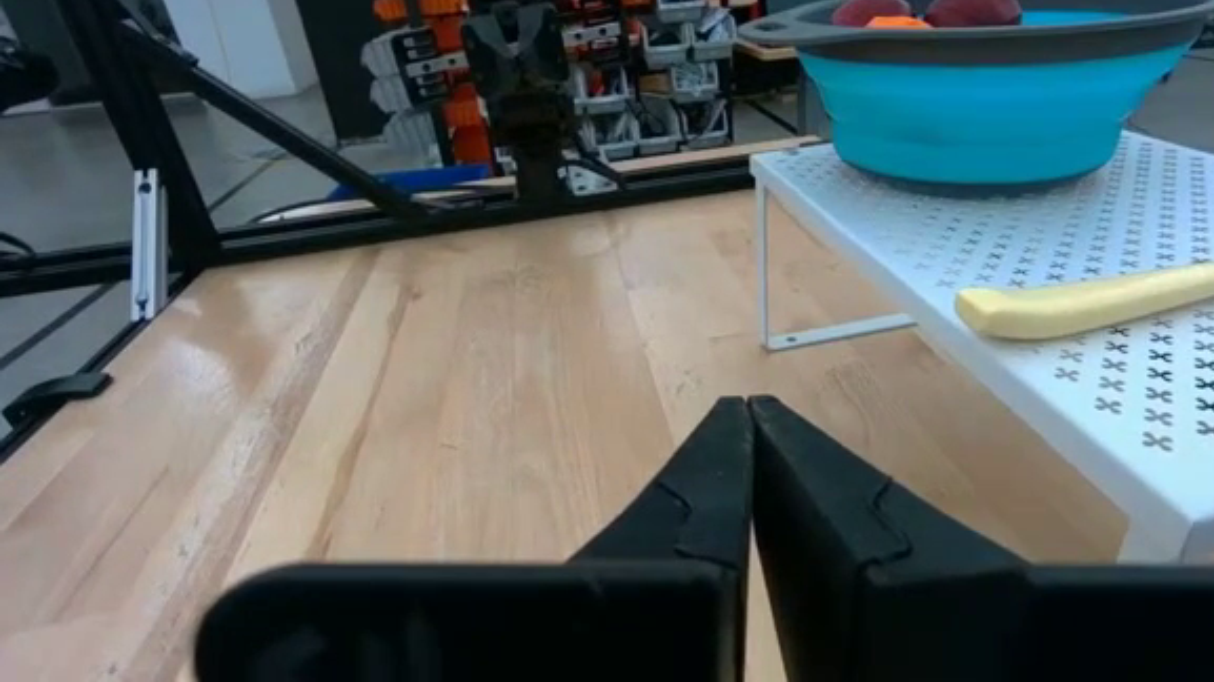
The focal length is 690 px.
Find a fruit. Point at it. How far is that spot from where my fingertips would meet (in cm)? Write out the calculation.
Where the fingertips would meet: pixel (743, 425), depth ≈ 10.9 cm
Fruit: pixel (979, 5), depth ≈ 34.1 cm
Forward = object depth − fingertip depth = 34.1 − 10.9 = 23.2 cm
Right of the fingertips ≈ 14.1 cm
Down from the fingertips ≈ -17.1 cm
Straight-line distance = √(forward² + right² + down²) = √(23.2² + 14.1² + (-17.1)²) = 32.1 cm
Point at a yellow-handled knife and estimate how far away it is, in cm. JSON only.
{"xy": [1063, 310], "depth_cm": 21.0}
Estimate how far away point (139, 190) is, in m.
0.650
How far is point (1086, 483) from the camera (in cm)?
34.7
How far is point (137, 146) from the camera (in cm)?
64.5
